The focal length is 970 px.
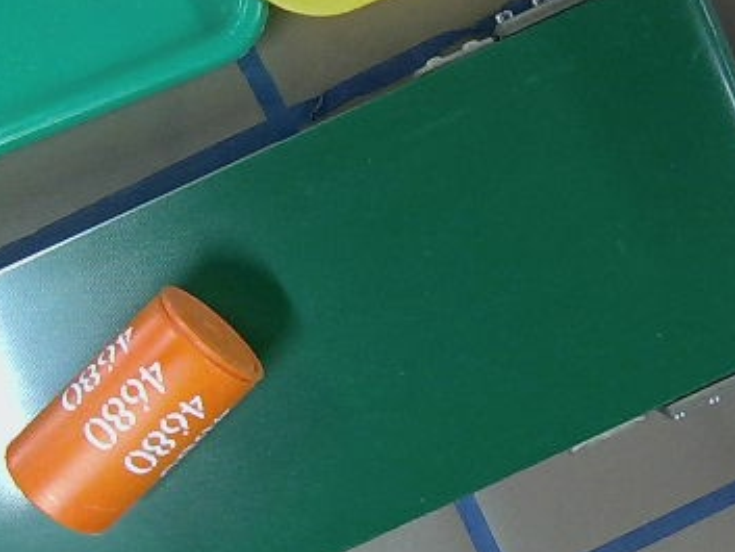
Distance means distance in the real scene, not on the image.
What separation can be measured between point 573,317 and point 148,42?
0.22 meters

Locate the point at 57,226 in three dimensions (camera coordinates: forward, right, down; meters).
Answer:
(0.438, -0.134, -0.021)

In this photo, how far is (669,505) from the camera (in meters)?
0.43

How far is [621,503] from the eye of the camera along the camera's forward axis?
0.43 m

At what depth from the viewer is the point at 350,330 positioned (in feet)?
1.20

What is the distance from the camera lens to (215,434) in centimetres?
37.1

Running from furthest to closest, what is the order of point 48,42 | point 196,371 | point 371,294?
point 48,42
point 371,294
point 196,371

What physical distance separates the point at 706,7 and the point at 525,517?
233mm

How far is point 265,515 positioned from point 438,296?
10.6cm

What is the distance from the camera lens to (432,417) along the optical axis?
1.195 feet

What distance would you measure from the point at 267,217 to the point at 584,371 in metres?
0.13

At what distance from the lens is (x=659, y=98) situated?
0.35 meters

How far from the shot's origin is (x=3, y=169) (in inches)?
17.21

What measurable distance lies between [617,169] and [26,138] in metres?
0.24

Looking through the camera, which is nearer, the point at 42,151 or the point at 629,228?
the point at 629,228

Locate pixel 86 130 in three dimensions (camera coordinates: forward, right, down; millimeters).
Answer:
(435, -120, -62)

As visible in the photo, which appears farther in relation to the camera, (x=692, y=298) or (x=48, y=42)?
(x=48, y=42)

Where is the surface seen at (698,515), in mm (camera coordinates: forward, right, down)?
(434, 153, 111)

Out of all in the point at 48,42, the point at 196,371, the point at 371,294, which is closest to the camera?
the point at 196,371

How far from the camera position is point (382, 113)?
1.177 feet

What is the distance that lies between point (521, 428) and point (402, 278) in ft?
0.24

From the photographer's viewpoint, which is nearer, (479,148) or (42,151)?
(479,148)

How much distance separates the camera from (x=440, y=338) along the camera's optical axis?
36.3cm
